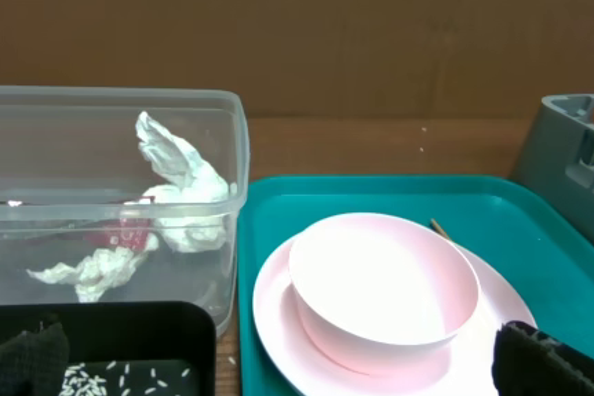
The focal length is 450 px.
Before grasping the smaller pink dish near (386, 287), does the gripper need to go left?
No
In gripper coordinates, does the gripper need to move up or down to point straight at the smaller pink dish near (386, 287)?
Down
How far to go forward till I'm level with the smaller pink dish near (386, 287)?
Roughly 18.8 cm
